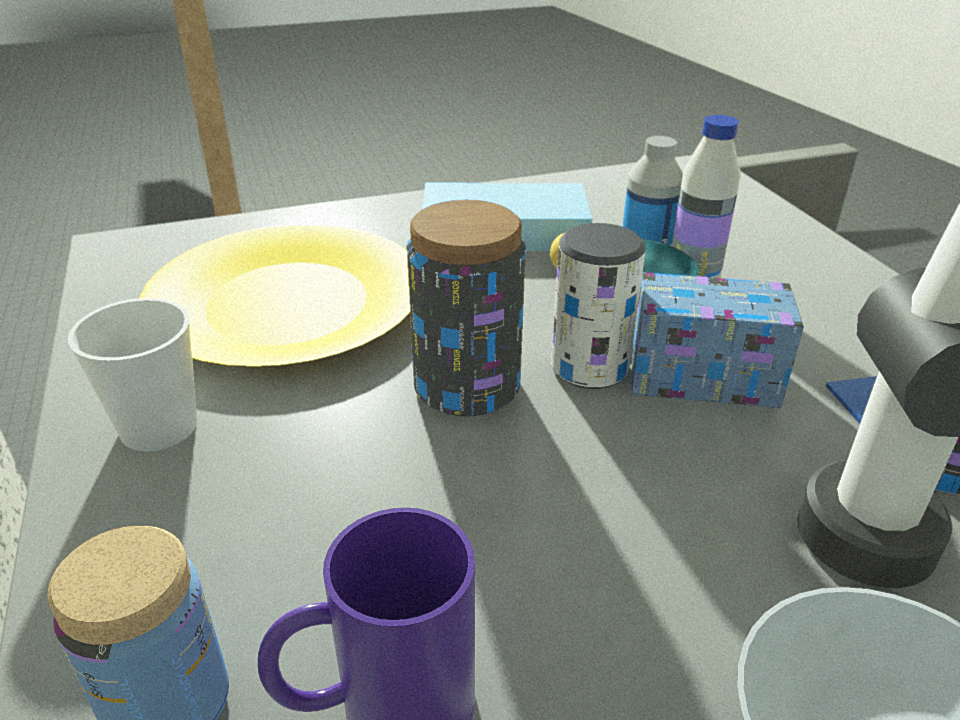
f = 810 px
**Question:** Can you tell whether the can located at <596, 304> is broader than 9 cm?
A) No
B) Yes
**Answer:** A

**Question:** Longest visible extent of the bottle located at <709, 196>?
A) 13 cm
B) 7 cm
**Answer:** A

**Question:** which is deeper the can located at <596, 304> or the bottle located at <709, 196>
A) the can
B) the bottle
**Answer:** B

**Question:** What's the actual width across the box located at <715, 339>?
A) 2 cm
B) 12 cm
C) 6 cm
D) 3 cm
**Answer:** B

